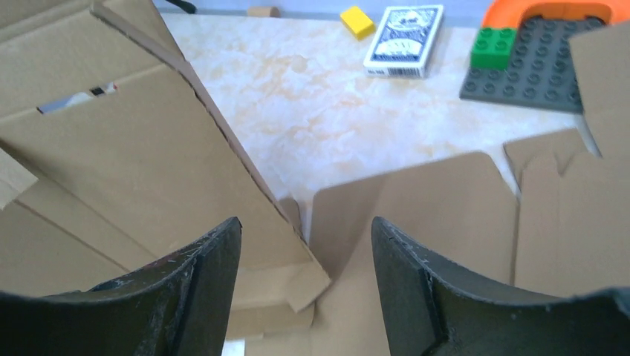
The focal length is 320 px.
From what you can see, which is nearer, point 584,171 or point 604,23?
point 584,171

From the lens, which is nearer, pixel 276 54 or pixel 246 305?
pixel 246 305

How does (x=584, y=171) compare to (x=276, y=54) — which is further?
(x=276, y=54)

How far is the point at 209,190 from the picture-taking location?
21.4 cm

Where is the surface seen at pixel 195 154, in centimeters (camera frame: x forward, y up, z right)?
(18.9, 1.5, -7.1)

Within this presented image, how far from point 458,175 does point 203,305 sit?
239mm

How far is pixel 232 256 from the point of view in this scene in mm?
129

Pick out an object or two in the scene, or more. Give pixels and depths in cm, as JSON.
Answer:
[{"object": "flat panel", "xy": [438, 215], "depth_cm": 26.4}, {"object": "raised panel", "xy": [134, 170], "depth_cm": 20.1}, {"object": "grey brick plate", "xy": [527, 74], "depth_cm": 28.5}, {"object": "yellow block", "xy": [358, 21], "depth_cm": 39.2}, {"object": "card deck", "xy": [405, 41], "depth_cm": 34.2}]

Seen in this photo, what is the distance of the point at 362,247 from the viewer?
276mm

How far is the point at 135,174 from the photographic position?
204mm

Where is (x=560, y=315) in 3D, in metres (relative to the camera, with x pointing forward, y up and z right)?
(0.041, -0.018, 0.032)

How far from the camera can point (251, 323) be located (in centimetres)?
28.1

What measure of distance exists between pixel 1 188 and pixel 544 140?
1.215 feet

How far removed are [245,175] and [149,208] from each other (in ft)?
0.28

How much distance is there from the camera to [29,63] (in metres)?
0.15

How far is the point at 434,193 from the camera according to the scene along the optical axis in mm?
273

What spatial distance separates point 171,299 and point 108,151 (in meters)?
0.15

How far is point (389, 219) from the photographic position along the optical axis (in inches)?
10.95
